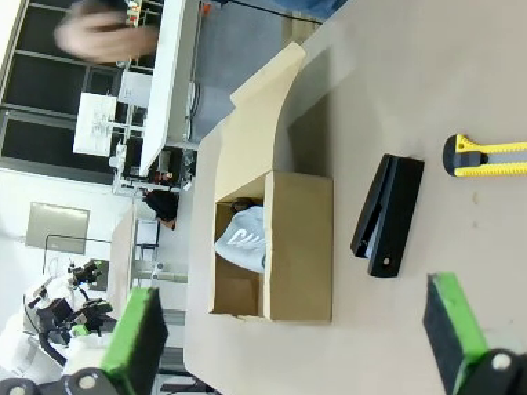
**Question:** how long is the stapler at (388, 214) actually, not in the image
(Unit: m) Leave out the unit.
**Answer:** 0.119

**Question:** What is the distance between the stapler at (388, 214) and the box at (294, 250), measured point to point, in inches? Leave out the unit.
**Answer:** 6.3

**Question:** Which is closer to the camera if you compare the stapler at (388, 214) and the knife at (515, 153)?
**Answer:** knife

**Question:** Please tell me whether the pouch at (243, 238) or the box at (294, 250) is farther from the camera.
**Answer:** pouch

